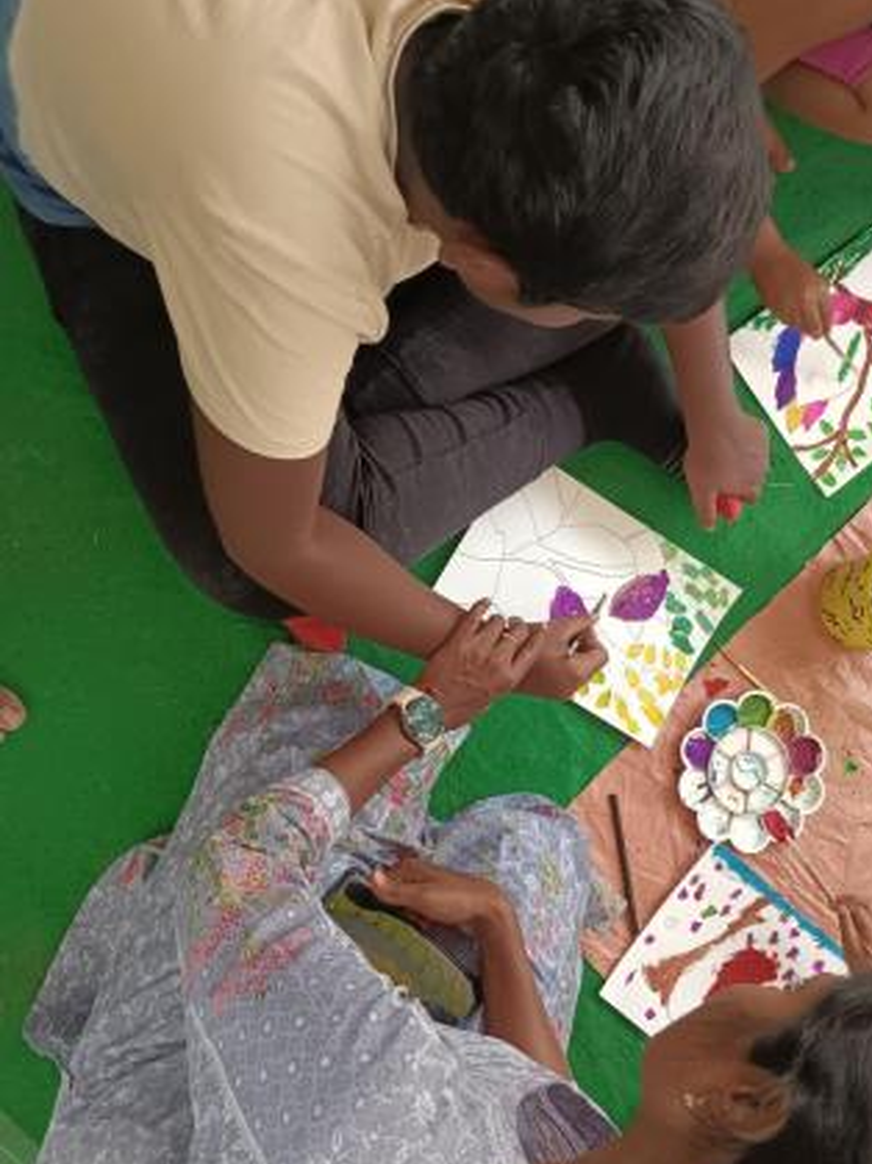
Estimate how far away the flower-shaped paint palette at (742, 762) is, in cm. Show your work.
Edge pixels: (751, 688), (752, 856)
Actual span parallel to the image plane ≈ 17.7 cm
Apparent span = sqrt((752 - 751)^2 + (856 - 688)^2) = 168 px
Focal length ≈ 1210 px
Depth = focal length * actual span / apparent span = 1210 * 17.7 / 168 = 127.5 cm
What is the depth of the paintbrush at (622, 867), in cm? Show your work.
Edge pixels: (612, 793), (635, 937)
Actual span parallel to the image plane ≈ 14.9 cm
Apparent span = sqrt((635 - 612)^2 + (937 - 793)^2) = 146 px
Depth = focal length * actual span / apparent span = 1210 * 14.9 / 146 = 123.5 cm
